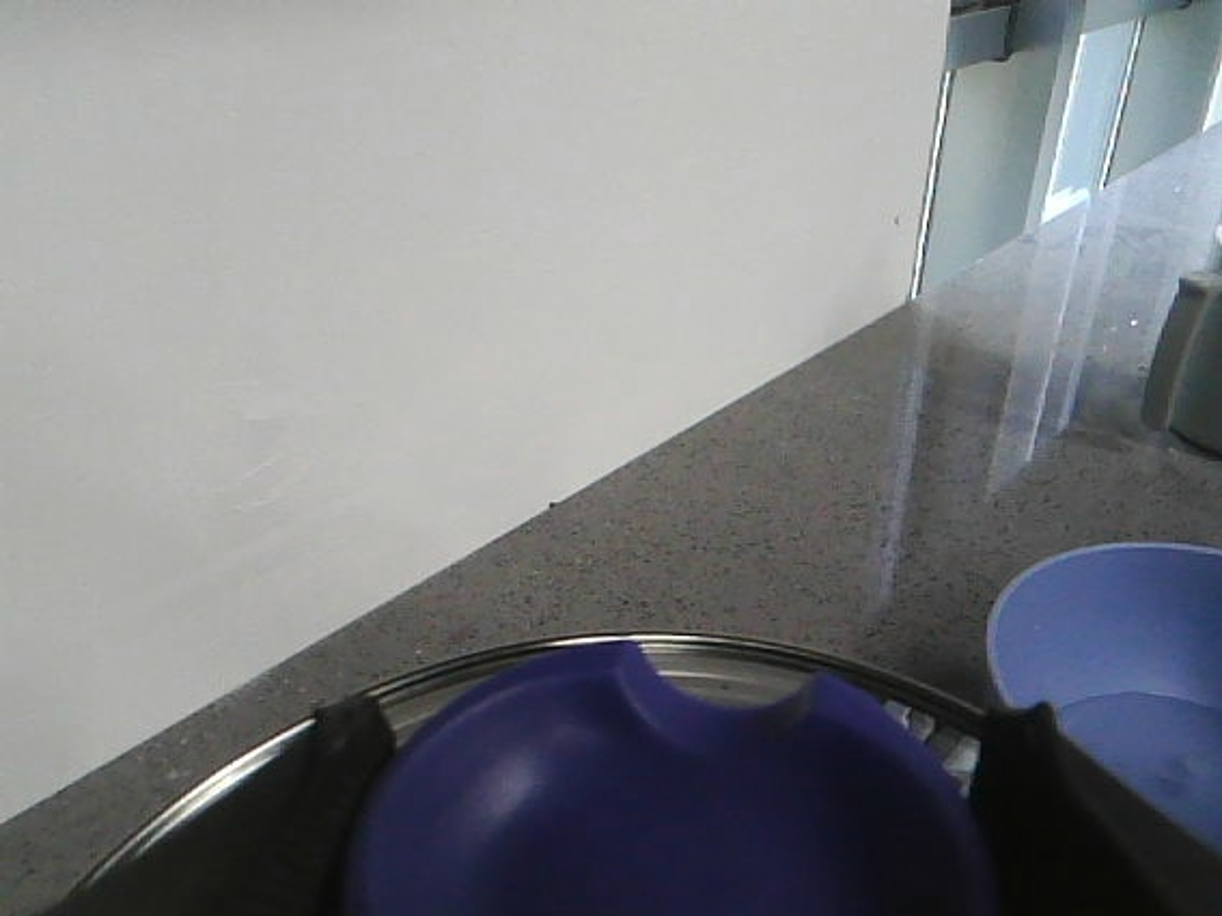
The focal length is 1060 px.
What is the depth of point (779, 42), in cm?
51.1
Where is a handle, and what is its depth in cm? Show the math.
Position in the image: (1199, 289)
Opposite edges: (1142, 408), (1217, 272)
Apparent size = sqrt((1217 - 1142)**2 + (408 - 272)**2) = 155 px
Real size ~ 7.7 cm
Depth = focal length * real size / apparent size = 1060 * 7.7 / 155 = 52.7 cm
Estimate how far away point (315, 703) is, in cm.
37.8
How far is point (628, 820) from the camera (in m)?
0.10
